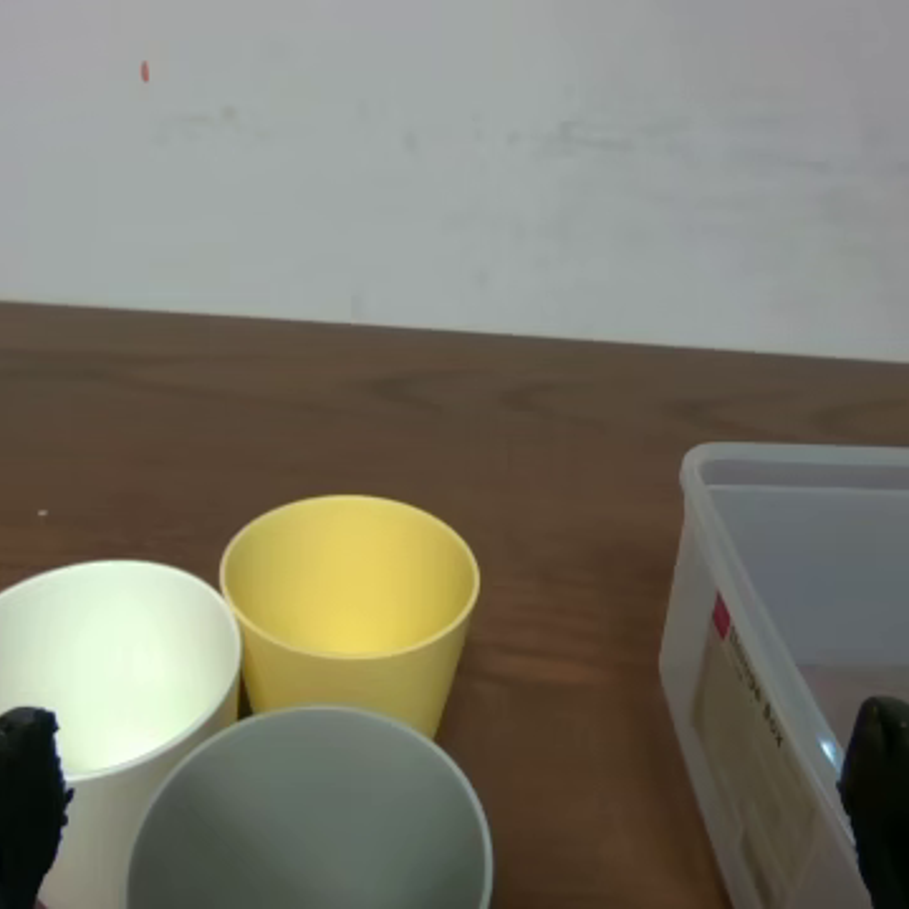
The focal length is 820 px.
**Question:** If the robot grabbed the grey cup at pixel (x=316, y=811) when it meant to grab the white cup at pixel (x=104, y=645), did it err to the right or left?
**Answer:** Right.

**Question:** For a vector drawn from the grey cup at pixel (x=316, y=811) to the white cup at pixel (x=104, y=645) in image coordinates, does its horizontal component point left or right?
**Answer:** Left.

